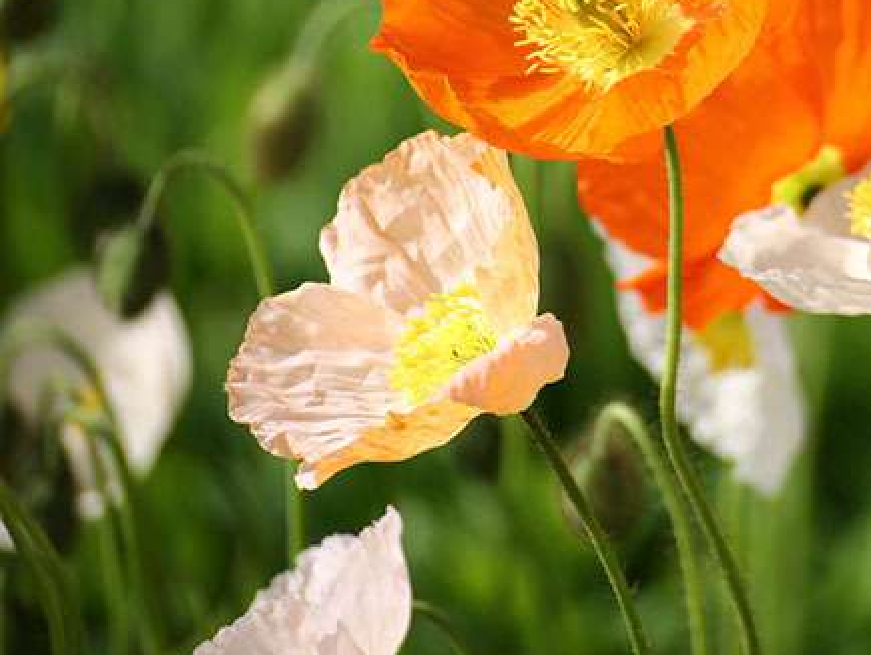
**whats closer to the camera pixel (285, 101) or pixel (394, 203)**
pixel (394, 203)

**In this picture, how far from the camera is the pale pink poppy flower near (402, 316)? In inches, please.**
approx. 27.3 inches

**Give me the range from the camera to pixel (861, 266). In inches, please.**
approx. 26.8 inches

